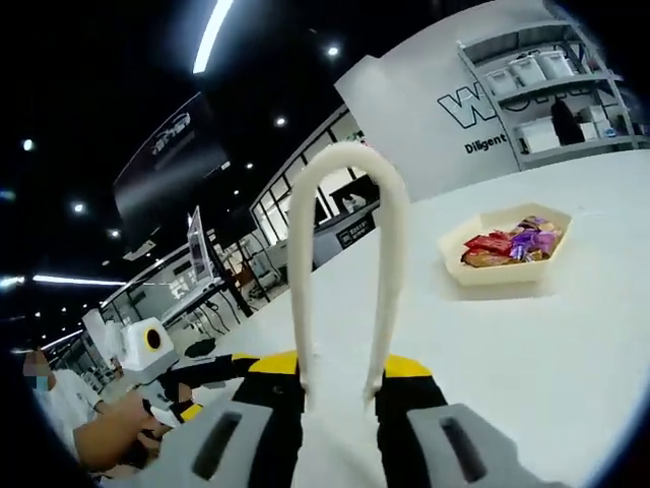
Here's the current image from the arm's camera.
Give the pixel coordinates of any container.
(508,266)

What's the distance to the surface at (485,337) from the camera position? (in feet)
0.5 ft

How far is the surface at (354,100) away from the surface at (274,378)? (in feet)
9.8 ft

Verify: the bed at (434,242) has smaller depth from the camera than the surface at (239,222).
not in view

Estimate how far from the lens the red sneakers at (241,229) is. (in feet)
can't see any red sneakers

